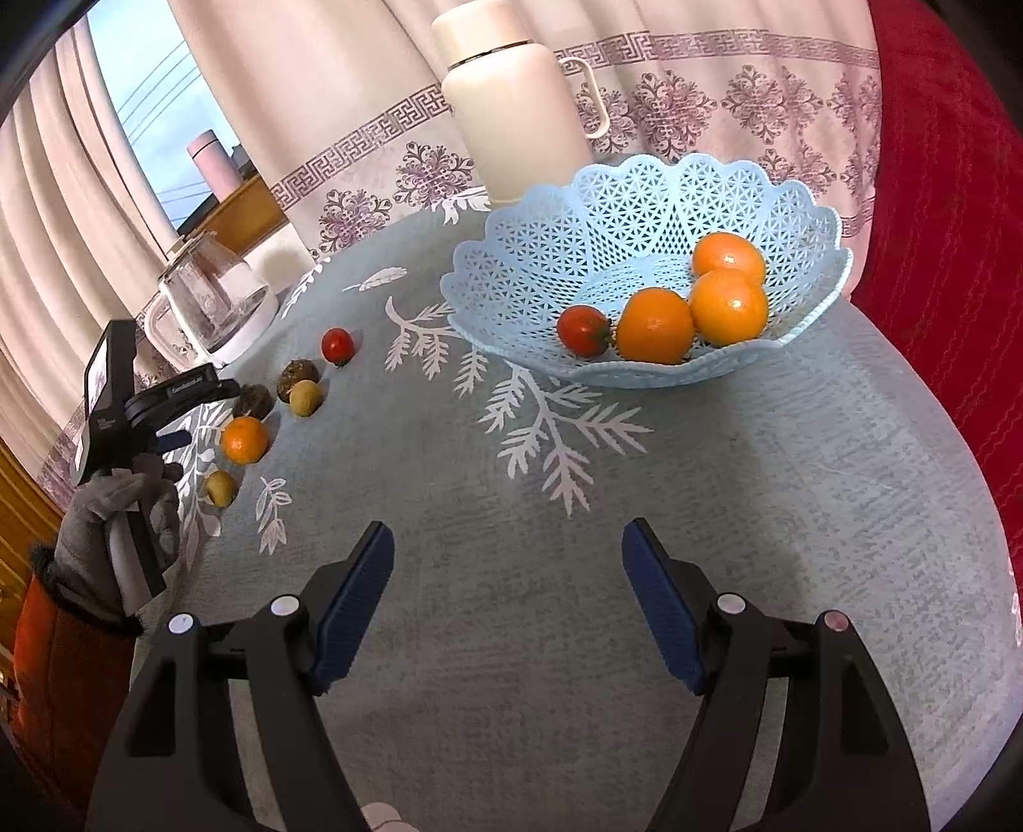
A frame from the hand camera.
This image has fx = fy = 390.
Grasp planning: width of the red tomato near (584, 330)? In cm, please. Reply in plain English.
A grasp on the red tomato near (584, 330) requires a jaw opening of about 2.9cm.

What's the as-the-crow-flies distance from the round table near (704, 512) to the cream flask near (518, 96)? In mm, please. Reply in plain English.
Taking depth into account, the round table near (704, 512) and the cream flask near (518, 96) are 352mm apart.

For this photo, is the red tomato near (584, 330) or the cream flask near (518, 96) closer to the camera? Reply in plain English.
Of the two, the red tomato near (584, 330) and the cream flask near (518, 96), the one nearest the camera is the red tomato.

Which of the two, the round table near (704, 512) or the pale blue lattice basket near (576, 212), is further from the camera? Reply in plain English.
Of the two, the round table near (704, 512) and the pale blue lattice basket near (576, 212), the farther is the pale blue lattice basket.

